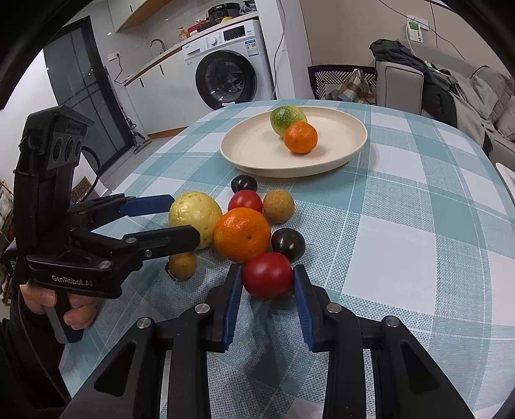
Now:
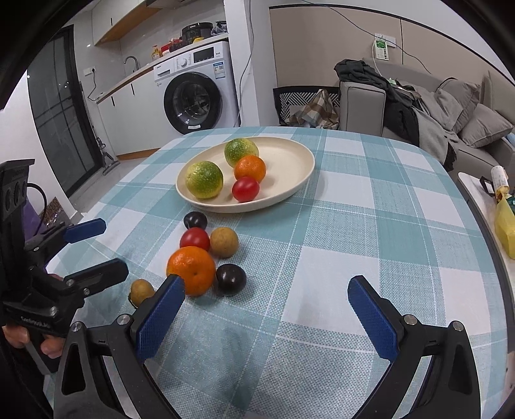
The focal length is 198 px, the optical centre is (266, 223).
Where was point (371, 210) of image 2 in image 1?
[424, 185]
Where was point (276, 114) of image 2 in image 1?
[311, 92]
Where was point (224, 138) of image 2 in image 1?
[266, 109]
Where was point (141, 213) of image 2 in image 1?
[180, 180]
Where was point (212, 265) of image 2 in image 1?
[267, 229]
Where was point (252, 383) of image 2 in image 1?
[306, 365]
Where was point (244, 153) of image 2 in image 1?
[293, 120]
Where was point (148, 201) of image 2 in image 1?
[187, 169]
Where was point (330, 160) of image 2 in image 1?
[378, 133]
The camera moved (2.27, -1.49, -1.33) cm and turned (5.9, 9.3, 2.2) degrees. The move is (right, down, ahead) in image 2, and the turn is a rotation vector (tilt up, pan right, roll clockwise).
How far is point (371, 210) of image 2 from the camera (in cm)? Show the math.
Match in image 1: (424, 185)
Lens distortion: too large to triangulate
Depth ≈ 21.4 cm
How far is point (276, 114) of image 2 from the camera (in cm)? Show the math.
Match in image 1: (311, 92)
Lens distortion: too large to triangulate
Depth ≈ 149.4 cm
